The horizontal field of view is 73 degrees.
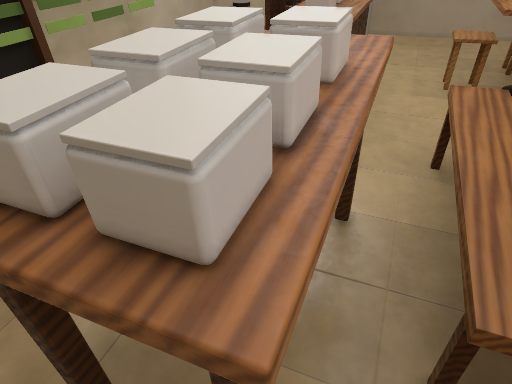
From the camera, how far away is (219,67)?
0.59 meters

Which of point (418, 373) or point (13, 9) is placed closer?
point (418, 373)

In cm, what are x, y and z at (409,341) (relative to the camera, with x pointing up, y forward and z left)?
(-53.4, 122.6, -54.8)

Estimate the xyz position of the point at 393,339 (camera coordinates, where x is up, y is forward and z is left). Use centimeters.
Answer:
(-53.0, 123.4, -49.4)

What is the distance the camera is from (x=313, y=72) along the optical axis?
66.8 centimetres

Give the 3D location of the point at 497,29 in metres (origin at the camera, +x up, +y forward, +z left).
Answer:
(2.076, 4.385, -3.086)

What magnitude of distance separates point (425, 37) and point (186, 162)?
5.41m

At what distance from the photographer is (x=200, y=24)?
0.89 meters

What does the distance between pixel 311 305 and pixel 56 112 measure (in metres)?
1.16

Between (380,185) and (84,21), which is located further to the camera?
(84,21)

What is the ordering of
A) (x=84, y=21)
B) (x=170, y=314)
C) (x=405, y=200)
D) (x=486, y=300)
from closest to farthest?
(x=170, y=314) < (x=486, y=300) < (x=405, y=200) < (x=84, y=21)

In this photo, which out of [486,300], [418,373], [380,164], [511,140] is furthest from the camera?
[380,164]

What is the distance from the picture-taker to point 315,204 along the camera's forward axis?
503mm

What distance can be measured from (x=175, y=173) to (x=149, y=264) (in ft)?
0.48

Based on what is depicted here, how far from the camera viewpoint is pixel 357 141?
68.3 cm

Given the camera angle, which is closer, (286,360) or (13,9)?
(286,360)

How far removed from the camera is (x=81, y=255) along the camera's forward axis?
17.20 inches

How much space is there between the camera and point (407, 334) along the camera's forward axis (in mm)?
1248

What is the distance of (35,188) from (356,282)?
127.7 centimetres

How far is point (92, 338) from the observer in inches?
50.31

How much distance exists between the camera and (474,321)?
76.5 centimetres

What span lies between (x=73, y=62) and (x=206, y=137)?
378.2cm

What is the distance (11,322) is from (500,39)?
5.71 meters
